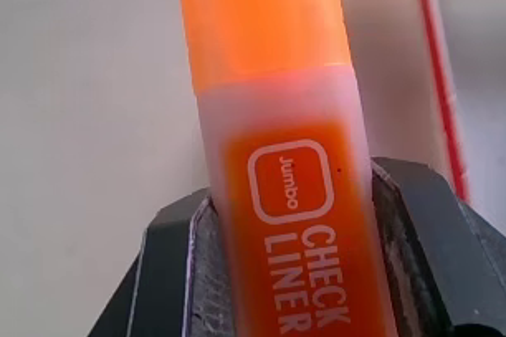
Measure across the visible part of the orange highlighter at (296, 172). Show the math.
Real size ≈ 2.3 cm
Endpoints: (212, 188), (368, 160)
Size in the image = √((368 - 212)² + (188 - 160)²) = 158 px
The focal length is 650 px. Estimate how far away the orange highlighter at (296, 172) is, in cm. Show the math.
Depth = focal length · real size / size in the image = 650 · 2.3 / 158 = 9.5 cm
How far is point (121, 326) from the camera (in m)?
0.070
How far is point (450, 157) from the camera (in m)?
0.140
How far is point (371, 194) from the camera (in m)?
0.094
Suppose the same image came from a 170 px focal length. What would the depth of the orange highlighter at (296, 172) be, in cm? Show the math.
Depth = focal length · real size / size in the image = 170 · 2.3 / 158 = 2.5 cm
